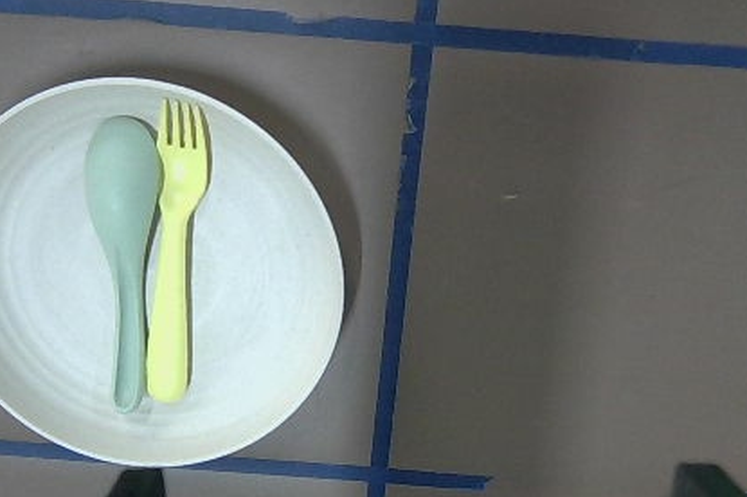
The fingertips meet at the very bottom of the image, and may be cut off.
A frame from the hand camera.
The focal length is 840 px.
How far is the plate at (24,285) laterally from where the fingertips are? Left by 18.8 centimeters
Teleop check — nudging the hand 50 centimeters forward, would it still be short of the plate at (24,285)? No
